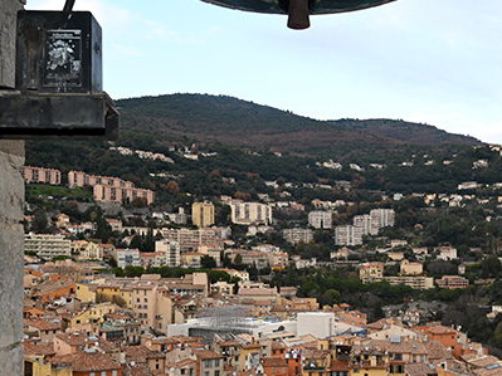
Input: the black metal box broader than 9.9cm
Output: yes
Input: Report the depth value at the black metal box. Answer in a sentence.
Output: The distance from the camera to the black metal box is 160cm.
